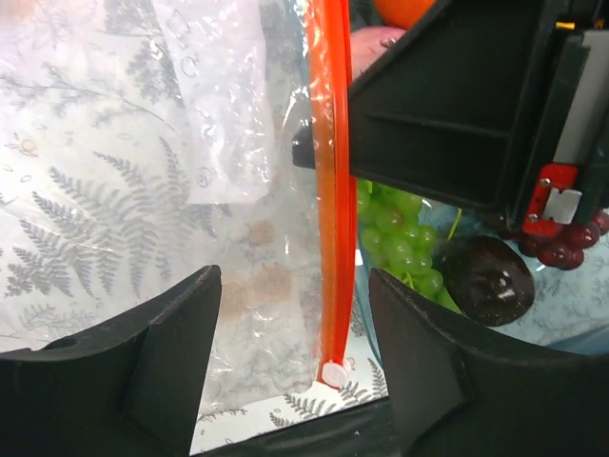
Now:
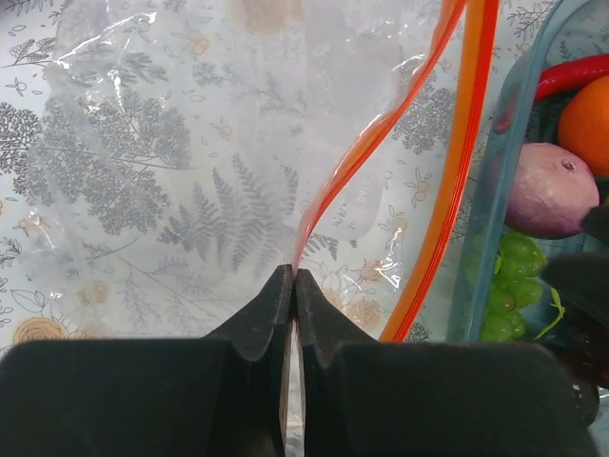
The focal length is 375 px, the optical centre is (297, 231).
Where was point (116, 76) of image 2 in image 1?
out of view
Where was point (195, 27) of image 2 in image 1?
out of view
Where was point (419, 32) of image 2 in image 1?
out of view
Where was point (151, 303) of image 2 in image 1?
hidden
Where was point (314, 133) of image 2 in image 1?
[130, 111]
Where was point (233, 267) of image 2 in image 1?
[106, 289]
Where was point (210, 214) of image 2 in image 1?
[54, 244]
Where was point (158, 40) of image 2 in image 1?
out of view
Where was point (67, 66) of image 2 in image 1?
out of view
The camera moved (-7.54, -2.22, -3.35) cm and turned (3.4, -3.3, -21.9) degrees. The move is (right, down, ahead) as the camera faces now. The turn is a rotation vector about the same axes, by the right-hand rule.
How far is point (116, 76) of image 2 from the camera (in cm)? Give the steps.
Match in image 1: out of view, so can't triangulate
Depth by eye ≈ 27.1 cm
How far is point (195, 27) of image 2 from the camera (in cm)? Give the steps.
Match in image 1: out of view, so can't triangulate
Depth by eye ≈ 27.3 cm
